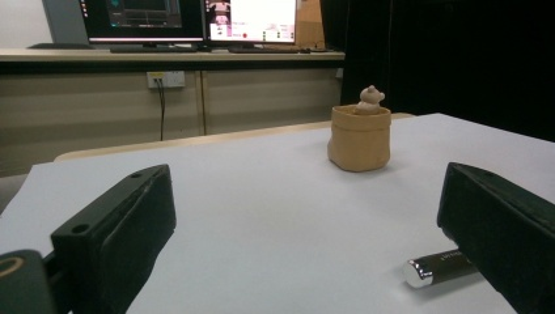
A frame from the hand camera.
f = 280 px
In terms of distance to the camera, which is greater: the surface at (436, 212) or the surface at (376, 68)? Format: JSON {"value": "surface at (376, 68)"}
the surface at (207, 279) or the surface at (58, 221) nearer to camera
Format: JSON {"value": "surface at (207, 279)"}
I'm checking: the surface at (327, 131) further than 71 cm from the camera? Format: JSON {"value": false}
Based on this photo, what's the distance between the surface at (436, 212) and the surface at (207, 279)? (in centimetres) Round it. Format: JSON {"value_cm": 24}
